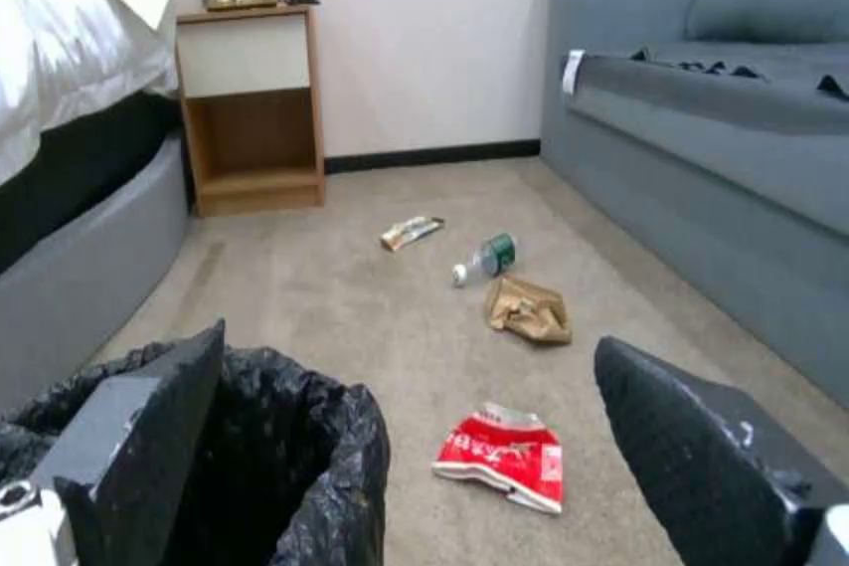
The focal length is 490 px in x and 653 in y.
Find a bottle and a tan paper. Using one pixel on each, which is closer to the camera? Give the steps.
Bottle: at (492, 259), depth ≈ 108.2 cm
Tan paper: at (522, 308), depth ≈ 90.8 cm
Compare the depths: 90.8 < 108.2
Answer: tan paper
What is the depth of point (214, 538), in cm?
41.1
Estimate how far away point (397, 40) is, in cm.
169.8
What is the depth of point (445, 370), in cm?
84.6
